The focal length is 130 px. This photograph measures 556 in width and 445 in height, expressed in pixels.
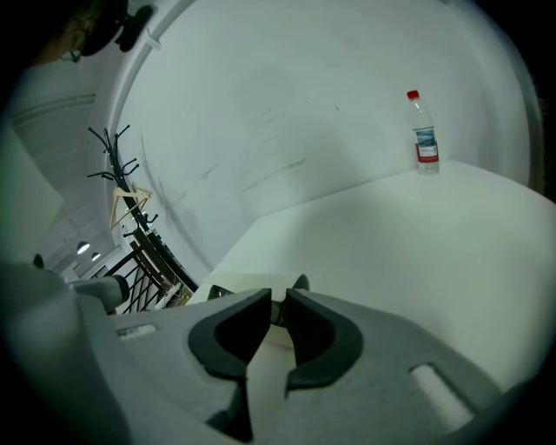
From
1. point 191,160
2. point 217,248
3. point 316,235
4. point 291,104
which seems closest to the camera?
point 316,235

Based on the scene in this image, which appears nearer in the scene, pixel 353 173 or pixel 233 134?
pixel 353 173

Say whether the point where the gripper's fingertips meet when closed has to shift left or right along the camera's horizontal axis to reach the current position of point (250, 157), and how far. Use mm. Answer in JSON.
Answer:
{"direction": "left", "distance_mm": 99}

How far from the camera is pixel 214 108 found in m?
0.397

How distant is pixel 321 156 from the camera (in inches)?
15.49

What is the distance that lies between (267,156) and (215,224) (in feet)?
1.528

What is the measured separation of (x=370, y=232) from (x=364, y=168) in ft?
0.892

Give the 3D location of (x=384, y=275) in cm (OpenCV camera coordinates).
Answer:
(13.7, 7.2, 13.5)

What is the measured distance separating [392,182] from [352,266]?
0.320 metres

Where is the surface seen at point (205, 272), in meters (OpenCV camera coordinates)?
(-0.638, 0.455, 1.012)

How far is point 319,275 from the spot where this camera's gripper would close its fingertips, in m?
0.115

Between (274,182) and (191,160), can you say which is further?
(191,160)

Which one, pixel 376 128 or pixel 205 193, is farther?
pixel 205 193

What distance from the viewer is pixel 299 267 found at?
0.734 ft

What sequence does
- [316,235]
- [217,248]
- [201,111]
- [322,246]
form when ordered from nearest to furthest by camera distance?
1. [322,246]
2. [316,235]
3. [201,111]
4. [217,248]

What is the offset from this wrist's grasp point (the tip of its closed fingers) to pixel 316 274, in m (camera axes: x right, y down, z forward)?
(0.067, 0.033, 0.088)

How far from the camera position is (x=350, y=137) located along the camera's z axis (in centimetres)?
33.8

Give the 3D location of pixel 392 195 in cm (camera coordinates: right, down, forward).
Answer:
(27.5, -5.9, 25.6)

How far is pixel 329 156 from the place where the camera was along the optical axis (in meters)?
0.385

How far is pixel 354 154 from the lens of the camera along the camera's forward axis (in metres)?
0.357

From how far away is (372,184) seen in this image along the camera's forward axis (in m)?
0.353

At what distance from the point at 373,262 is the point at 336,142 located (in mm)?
367

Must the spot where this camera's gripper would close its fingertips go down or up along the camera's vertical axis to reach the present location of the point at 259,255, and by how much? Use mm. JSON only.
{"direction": "down", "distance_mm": 32}

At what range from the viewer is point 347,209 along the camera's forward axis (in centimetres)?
30.8

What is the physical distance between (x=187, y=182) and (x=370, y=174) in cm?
83.4

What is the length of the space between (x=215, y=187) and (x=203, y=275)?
35.43 inches

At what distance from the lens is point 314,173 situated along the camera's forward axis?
0.425 meters
